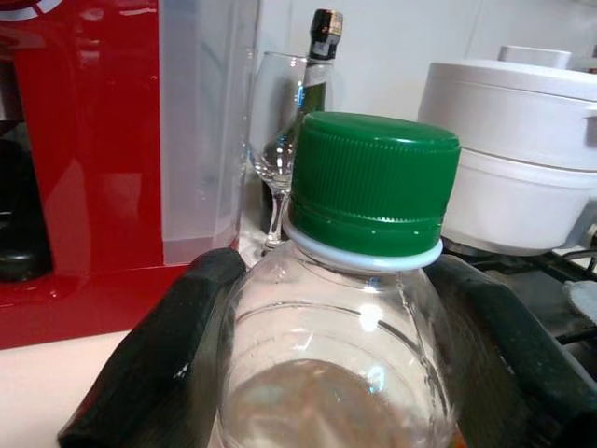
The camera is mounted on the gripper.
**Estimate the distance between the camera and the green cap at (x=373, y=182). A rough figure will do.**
0.06 metres

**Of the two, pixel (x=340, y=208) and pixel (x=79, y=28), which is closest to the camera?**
pixel (x=340, y=208)

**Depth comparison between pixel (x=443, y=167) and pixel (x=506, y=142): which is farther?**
pixel (x=506, y=142)

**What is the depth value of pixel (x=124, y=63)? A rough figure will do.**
0.18 metres

